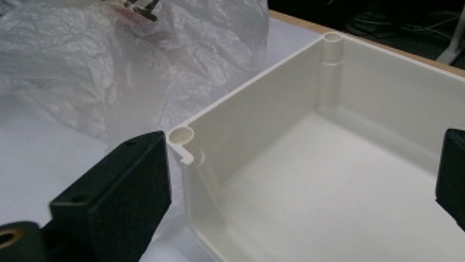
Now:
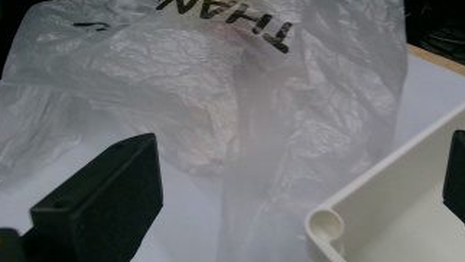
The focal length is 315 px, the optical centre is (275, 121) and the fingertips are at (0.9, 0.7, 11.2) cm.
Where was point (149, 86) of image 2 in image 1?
[38, 54]
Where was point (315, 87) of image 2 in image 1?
[182, 46]
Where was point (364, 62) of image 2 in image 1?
[226, 26]
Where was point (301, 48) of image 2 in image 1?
[169, 17]
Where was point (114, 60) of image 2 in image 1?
[5, 37]
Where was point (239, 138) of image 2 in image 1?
[116, 86]
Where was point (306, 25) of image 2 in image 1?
out of view
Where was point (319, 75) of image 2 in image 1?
[186, 37]
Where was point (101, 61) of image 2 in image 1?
out of view
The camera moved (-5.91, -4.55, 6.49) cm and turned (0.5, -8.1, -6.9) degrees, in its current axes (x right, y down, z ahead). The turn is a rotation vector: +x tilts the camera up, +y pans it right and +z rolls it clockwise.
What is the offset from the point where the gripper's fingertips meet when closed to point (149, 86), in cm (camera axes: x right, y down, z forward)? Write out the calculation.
Match in image 1: (38, 54)
Lens distortion: small
With the camera's turn undone = (38, 54) rotated by (-0.5, 8.1, 6.9) degrees = (110, 40)
Shift in y = 40 - 86 = -46 px
Pixels from centre = 40 - 121 = -81 px
Depth = (focal length * move down - pixels from centre * move ahead) / shift = (315 * (-4.55) - (-81) * 6.49) / (-46) = (-1433.25 - (-525.69)) / (-46) = -907.56 / (-46) = 19.7 cm
Right of the camera = (x - centre x) * depth / focal length = (149 - 275) * 19.7 / 315 = -7.9 cm
Down from the camera = (y - centre y) * depth / focal length = (86 - 121) * 19.7 / 315 = -2.2 cm
From the fingertips = (right, down, depth) - fingertips = (-7.9, -2.2, 19.7) - (0.9, 0.7, 11.2) = (-8.8, -2.9, 8.5) cm
Is that point where the fingertips would close? no
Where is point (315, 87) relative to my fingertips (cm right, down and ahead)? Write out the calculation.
Match in image 1: (182, 46)
Lens distortion: small
With the camera's turn undone = (182, 46) rotated by (-0.5, 8.1, 6.9) degrees = (238, 43)
Shift in x = 238 - 315 = -77 px
Pixels from centre = 238 - 275 = -37 px
Depth = (focal length * move right - pixels from centre * move ahead) / shift = (315 * (-5.91) - (-37) * 6.49) / (-77) = (-1861.65 - (-240.13)) / (-77) = -1621.52 / (-77) = 21.1 cm
Right of the camera = (x - centre x) * depth / focal length = (315 - 275) * 21.1 / 315 = 2.7 cm
Down from the camera = (y - centre y) * depth / focal length = (87 - 121) * 21.1 / 315 = -2.3 cm
From the fingertips = (right, down, depth) - fingertips = (2.7, -2.3, 21.1) - (0.9, 0.7, 11.2) = (1.8, -3.0, 9.9) cm
Is that point where the fingertips would close? no
